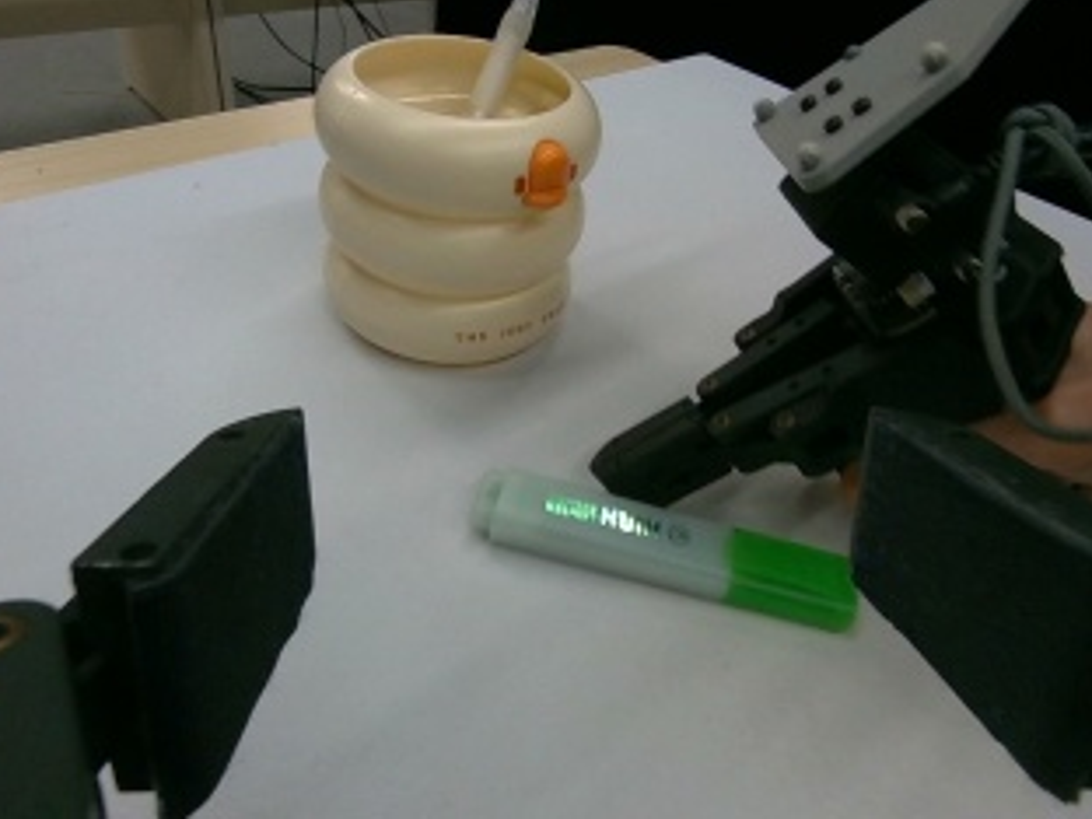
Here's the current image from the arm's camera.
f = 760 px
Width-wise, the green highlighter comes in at 23 mm.
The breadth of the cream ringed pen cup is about 95 mm.
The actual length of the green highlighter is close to 122 mm.
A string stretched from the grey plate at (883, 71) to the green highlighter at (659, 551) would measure 144 mm.
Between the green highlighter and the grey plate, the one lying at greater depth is the green highlighter.
